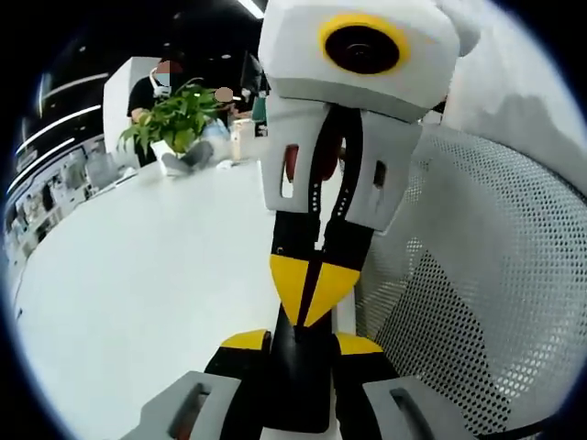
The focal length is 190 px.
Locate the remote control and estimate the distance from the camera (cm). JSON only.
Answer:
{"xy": [299, 385], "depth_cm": 7.8}

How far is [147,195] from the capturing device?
0.37 metres

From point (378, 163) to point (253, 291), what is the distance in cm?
13.7

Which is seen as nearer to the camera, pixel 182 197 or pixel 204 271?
pixel 204 271

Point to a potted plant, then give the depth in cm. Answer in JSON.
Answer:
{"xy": [179, 115], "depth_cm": 42.3}

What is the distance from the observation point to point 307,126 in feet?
0.26

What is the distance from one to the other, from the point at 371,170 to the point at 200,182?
0.45m

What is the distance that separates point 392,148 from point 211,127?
673mm

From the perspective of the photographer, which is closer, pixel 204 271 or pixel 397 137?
pixel 397 137

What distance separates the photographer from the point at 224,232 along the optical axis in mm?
236

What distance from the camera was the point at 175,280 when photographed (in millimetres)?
163

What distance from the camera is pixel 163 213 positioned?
11.26 inches

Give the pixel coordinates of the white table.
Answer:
(138,275)

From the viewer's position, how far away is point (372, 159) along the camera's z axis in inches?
3.23

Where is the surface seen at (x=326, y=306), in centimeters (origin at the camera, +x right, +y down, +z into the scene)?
(1.3, 3.7, 10.1)

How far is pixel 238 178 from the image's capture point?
0.42 m

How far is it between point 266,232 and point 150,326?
17.0cm

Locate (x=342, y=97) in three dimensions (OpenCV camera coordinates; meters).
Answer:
(0.017, -0.062, 0.068)

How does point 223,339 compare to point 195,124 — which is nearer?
point 223,339

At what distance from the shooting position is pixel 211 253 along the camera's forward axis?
20.0 centimetres
